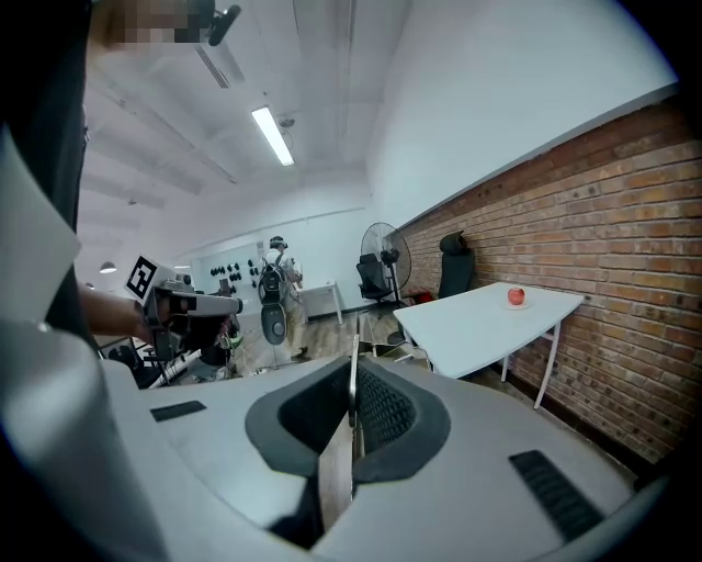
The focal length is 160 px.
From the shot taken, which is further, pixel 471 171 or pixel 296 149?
pixel 296 149

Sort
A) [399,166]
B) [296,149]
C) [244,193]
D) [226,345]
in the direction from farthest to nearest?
[244,193], [296,149], [399,166], [226,345]

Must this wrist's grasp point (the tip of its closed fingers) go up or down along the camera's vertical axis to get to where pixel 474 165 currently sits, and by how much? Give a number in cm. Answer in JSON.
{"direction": "up", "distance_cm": 74.8}

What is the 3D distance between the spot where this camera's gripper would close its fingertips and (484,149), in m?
1.201

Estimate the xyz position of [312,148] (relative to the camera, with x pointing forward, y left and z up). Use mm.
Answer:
(2542, 739, 2385)

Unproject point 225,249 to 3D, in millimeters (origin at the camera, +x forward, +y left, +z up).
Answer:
(3213, 2881, 671)

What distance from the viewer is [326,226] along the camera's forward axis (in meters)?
3.244

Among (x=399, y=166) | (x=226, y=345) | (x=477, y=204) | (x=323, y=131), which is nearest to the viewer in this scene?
(x=477, y=204)

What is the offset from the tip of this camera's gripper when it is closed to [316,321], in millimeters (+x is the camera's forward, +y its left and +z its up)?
(3166, 724, -793)

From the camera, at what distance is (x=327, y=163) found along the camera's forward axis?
3094mm

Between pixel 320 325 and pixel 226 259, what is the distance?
264.8 cm

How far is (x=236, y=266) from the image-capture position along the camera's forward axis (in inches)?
130.04

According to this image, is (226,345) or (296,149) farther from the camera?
(296,149)

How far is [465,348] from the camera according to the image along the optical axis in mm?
439

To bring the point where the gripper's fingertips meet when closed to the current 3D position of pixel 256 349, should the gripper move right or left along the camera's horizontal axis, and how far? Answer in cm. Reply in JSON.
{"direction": "left", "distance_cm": 153.4}

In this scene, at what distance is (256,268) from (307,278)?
47.37 inches

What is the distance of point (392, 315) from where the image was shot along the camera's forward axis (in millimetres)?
2692

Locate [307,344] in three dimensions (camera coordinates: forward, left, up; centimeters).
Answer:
(233.8, 66.7, -96.4)

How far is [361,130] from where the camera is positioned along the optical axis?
215.4cm

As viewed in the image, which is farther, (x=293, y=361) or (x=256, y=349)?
(x=256, y=349)

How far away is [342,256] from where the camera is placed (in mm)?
3302

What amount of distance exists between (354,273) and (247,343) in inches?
96.07

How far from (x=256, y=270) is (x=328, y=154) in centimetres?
282.7

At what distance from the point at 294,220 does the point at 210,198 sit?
2323 mm

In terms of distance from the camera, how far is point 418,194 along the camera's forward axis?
1529 millimetres

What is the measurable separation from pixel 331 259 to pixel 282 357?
1997mm

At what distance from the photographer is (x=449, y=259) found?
1.346 metres
